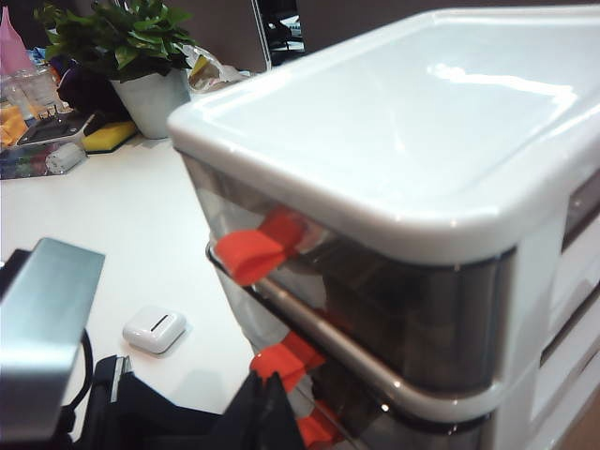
Calculate the distance from the spot at pixel x=15, y=305 to the spot at pixel x=567, y=344. I need it in cm.
Answer:
17.7
The spot at pixel x=15, y=305 is how far from the camera, in cm?
Answer:
10.8
Could you tell me how far apart the spot at pixel x=124, y=237 and the spot at pixel x=145, y=247 really are, in cm?
Answer:
5.5
Depth to the spot at pixel x=270, y=54, please. I need it in cm.
Answer:
121.7
Guess how far the spot at pixel x=124, y=237 is from the lens. I need it in cm.
Answer:
60.4
What's the camera's distance to the spot at pixel x=567, y=344, in cm?
Answer:
15.6
What's the range from the camera to the spot at pixel x=145, y=247, in cm?
Answer:
57.0
